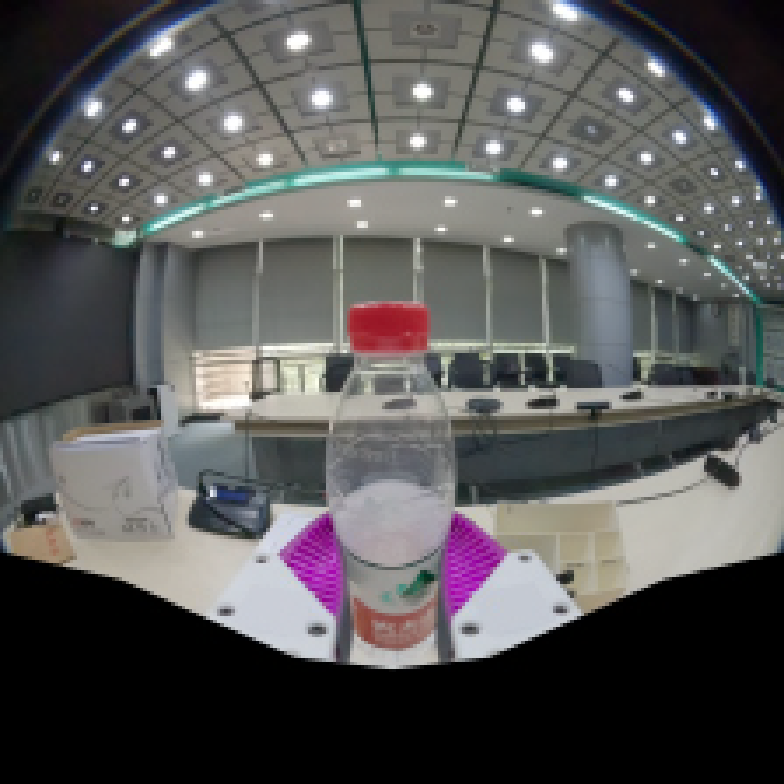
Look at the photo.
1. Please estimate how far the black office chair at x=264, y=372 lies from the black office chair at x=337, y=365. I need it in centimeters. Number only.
134.1
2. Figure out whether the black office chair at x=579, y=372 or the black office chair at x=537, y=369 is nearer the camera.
black office chair at x=579, y=372
